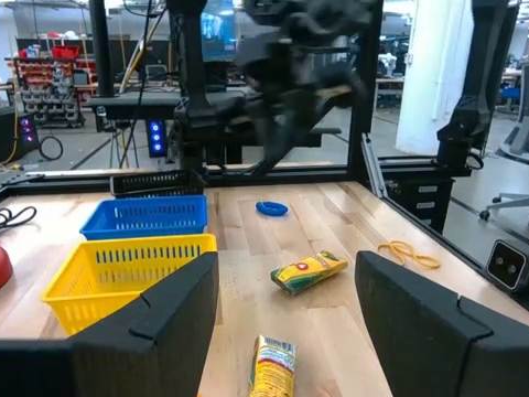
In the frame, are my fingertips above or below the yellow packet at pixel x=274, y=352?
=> above
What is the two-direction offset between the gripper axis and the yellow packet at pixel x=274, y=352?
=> right by 0.3cm / down by 15.6cm
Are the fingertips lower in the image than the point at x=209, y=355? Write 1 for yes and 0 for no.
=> 0
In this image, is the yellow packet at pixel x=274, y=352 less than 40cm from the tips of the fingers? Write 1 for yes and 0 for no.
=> 1
